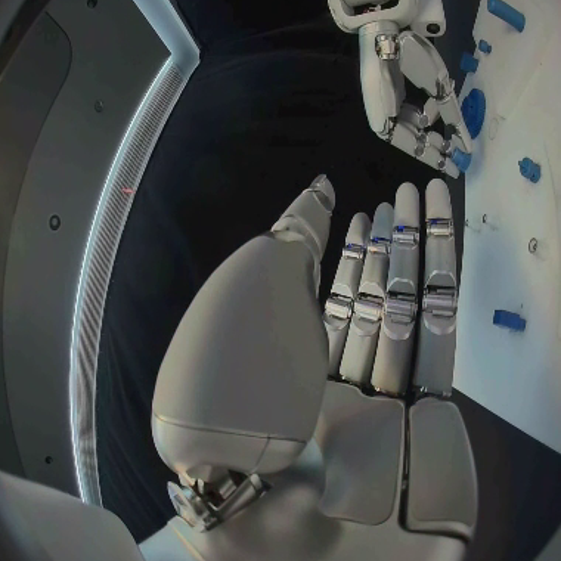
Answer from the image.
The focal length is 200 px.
Input: Give the depth of the spot at pixel [321, 118] relative to the camera. Answer in inches. Round it. Write numbers in words.
Output: Twenty-four inches.
Input: Please report the distance between the lens and the spot at pixel [166, 107]. Answer in inches. Round it. Write numbers in words.
Output: Forty-two inches.
Input: How far is the spot at pixel [377, 169] from where the picture was taken (inches)? Round it. Write numbers in words.
Output: Twenty inches.
